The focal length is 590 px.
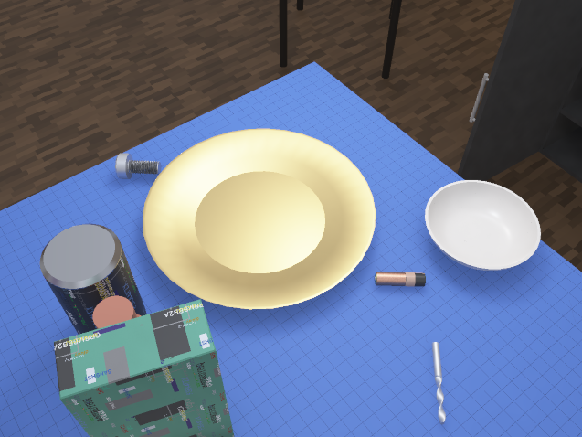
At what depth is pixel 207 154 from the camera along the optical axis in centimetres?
70.0

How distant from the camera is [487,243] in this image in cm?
63.6

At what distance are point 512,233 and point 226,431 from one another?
37.3 centimetres

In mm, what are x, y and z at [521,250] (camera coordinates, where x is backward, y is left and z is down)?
(-616, -242, 34)

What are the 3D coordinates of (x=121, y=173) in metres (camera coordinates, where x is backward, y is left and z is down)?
(-0.678, 0.197, -0.052)

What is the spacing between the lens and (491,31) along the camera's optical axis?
233.9 centimetres

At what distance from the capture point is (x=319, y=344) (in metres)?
0.56

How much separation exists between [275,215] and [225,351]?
6.72 inches

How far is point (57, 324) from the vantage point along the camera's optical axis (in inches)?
22.69

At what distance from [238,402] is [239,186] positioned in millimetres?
258

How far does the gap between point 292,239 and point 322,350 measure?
0.13 metres

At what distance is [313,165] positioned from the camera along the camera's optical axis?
69.7cm

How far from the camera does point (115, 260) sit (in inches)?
18.88

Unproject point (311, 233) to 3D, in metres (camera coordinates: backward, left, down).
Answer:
(-0.643, -0.022, 0.017)

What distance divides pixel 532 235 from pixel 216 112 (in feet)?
1.36

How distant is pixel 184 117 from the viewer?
2014mm

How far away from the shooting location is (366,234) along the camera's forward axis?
0.62m
